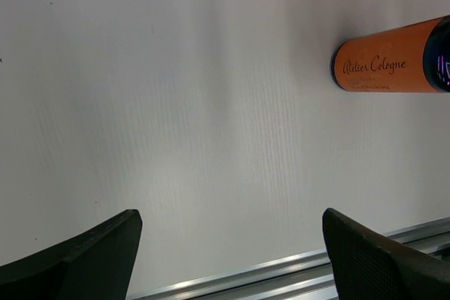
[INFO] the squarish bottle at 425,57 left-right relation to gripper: right
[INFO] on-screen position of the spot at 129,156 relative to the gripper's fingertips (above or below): above
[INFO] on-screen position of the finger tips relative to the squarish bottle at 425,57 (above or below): below
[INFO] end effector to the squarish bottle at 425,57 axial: 0.132 metres
